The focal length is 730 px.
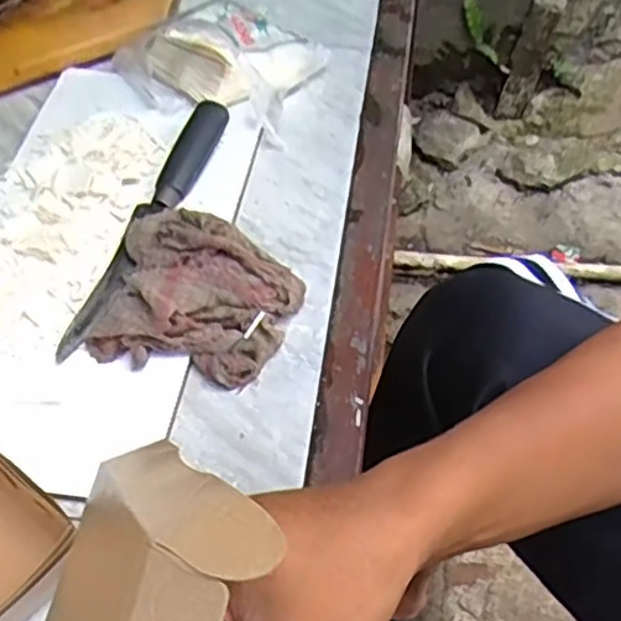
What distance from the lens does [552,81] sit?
145.5cm

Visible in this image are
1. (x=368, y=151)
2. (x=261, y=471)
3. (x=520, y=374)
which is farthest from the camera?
(x=368, y=151)

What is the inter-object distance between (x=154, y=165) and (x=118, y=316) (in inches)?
6.55

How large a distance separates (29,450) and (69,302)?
11.4 centimetres

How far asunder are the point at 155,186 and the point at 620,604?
0.449 metres

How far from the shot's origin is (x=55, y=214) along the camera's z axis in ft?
1.900

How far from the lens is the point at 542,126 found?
59.38 inches

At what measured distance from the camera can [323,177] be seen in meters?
0.629

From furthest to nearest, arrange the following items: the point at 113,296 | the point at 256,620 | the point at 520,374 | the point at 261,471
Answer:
1. the point at 113,296
2. the point at 261,471
3. the point at 520,374
4. the point at 256,620

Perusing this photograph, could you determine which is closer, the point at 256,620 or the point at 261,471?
the point at 256,620

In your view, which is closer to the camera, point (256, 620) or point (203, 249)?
point (256, 620)

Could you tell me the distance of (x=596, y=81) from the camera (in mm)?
1449

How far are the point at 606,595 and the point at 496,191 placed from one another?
1165mm

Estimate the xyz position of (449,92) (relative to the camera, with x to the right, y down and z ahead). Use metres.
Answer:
(0.285, -0.421, 1.529)

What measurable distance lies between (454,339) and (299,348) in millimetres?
127

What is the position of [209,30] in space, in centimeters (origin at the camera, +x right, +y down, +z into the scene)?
(-7.6, -21.6, 64.4)

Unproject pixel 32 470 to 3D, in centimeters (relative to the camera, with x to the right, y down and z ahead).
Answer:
(-16.8, 10.1, 45.5)

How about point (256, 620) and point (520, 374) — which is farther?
point (520, 374)

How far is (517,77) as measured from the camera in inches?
57.47

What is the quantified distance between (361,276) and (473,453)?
0.971 ft

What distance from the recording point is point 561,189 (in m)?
1.462

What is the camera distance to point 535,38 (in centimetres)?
140.7

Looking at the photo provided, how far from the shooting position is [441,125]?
1.481 metres
